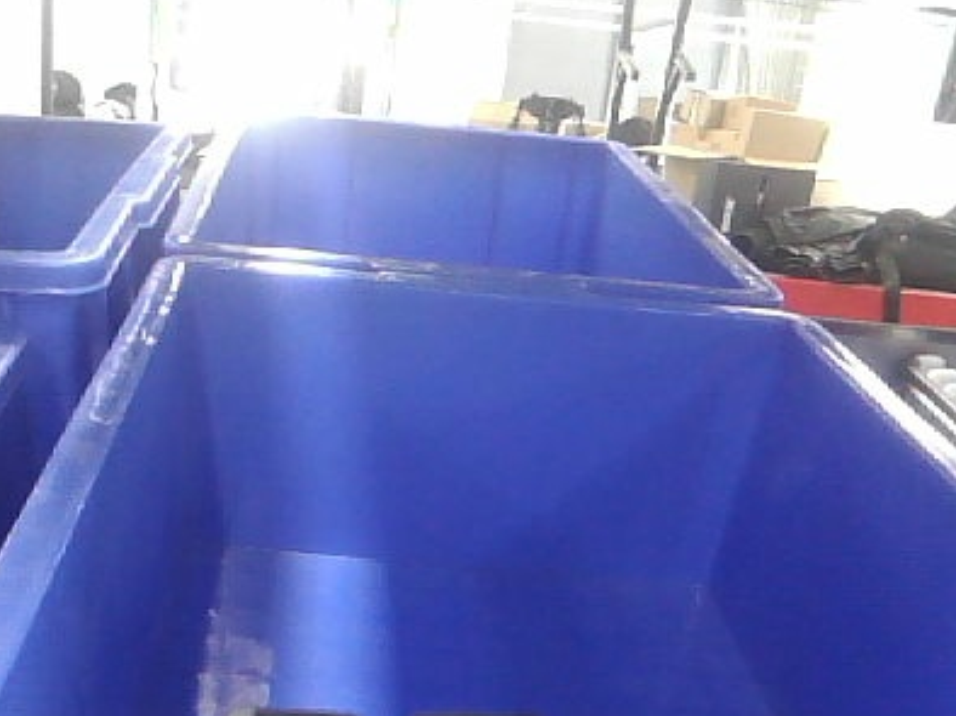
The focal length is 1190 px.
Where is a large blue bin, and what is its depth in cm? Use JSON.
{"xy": [547, 214], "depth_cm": 103.6}
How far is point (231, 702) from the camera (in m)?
0.555
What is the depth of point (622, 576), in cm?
68.3
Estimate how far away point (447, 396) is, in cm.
64.2
